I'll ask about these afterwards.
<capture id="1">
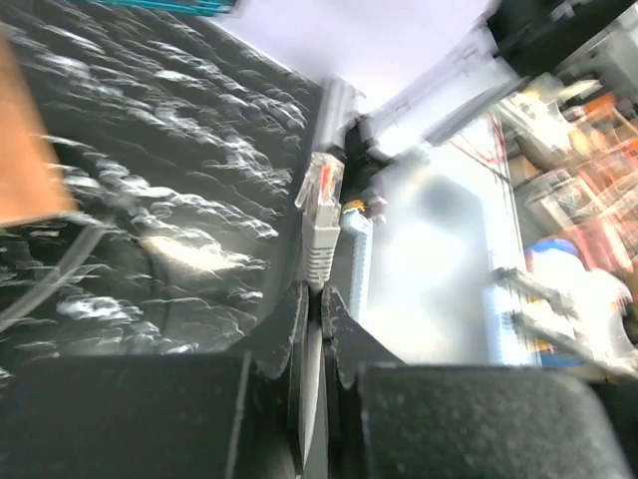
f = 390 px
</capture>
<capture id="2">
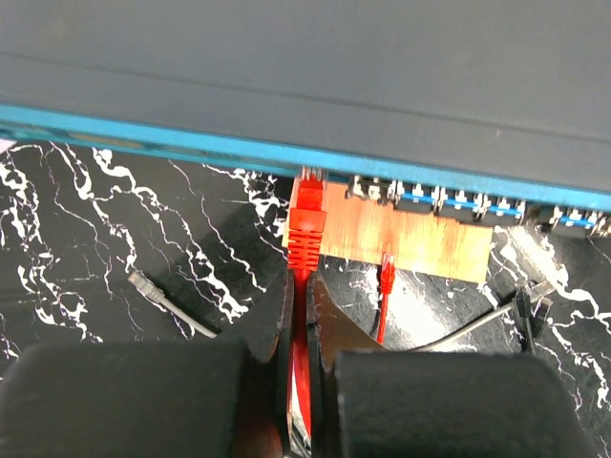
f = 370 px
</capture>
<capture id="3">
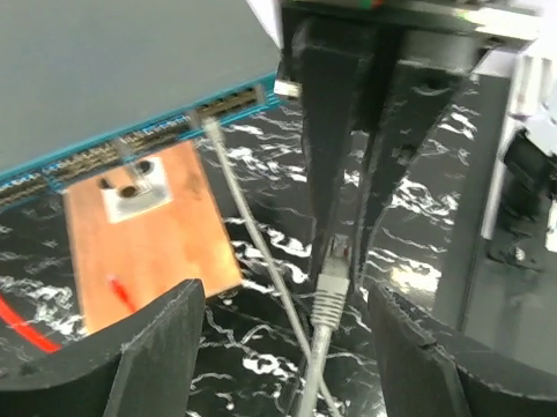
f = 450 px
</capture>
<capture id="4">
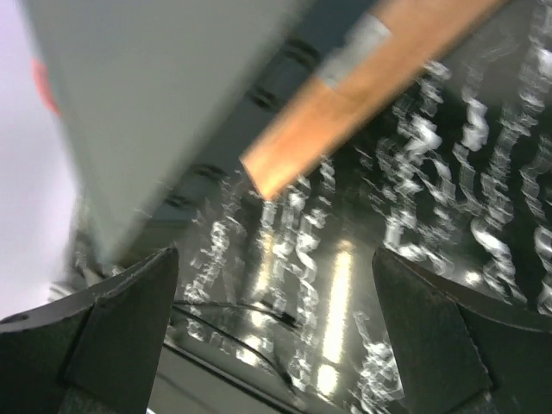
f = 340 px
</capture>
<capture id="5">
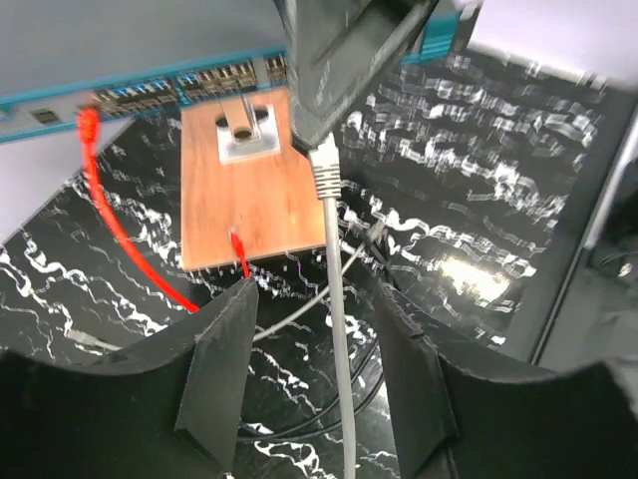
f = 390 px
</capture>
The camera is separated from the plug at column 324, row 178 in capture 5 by 169 millimeters.
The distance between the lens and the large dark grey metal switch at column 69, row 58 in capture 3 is 438 millimeters.
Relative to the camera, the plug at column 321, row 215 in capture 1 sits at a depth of 123 millimeters.
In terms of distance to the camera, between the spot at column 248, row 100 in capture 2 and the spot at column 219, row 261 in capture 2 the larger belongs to the spot at column 219, row 261 in capture 2.
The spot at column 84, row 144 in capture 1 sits 494 millimeters from the camera.
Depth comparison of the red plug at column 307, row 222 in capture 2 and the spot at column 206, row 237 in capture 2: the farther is the spot at column 206, row 237 in capture 2.
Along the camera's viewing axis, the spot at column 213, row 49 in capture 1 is 699 millimeters out.
